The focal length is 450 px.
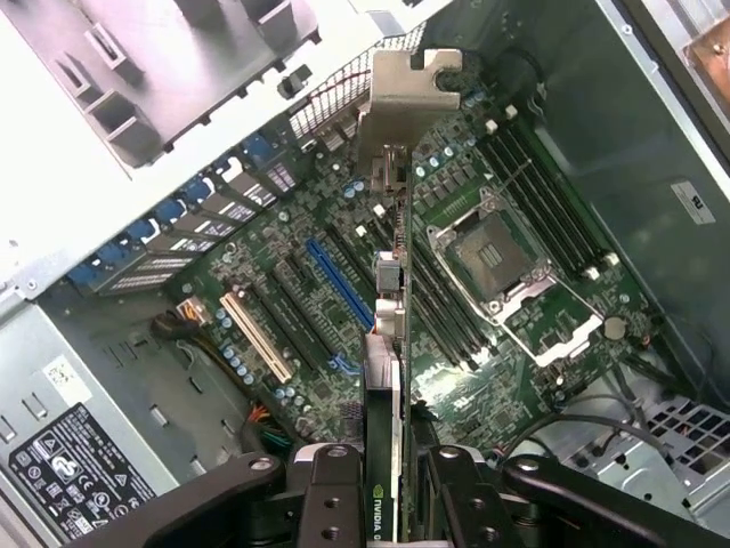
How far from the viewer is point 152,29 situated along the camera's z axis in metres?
0.38

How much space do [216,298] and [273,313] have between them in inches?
2.01

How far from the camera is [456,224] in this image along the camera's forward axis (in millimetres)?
375

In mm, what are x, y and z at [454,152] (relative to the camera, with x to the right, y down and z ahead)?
(75, -106, 374)

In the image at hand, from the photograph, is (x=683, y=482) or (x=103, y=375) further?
(x=683, y=482)

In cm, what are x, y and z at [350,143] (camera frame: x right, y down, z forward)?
(-1.1, -11.1, 36.6)

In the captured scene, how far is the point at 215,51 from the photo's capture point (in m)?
0.38

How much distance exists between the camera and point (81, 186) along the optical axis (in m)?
0.39

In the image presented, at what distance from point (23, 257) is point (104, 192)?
0.490 ft

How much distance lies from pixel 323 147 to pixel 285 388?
201 mm

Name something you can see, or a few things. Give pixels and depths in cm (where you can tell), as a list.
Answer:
- processor socket (496,258): 37.8 cm
- gpu (389,387)

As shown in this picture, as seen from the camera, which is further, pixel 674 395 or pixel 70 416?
pixel 674 395

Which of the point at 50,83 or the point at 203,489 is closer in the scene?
the point at 203,489

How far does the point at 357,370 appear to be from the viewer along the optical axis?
377mm

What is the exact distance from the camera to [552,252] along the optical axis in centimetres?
37.9

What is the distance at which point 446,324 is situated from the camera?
38.0cm

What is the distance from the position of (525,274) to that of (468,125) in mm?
134

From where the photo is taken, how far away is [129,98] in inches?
14.97
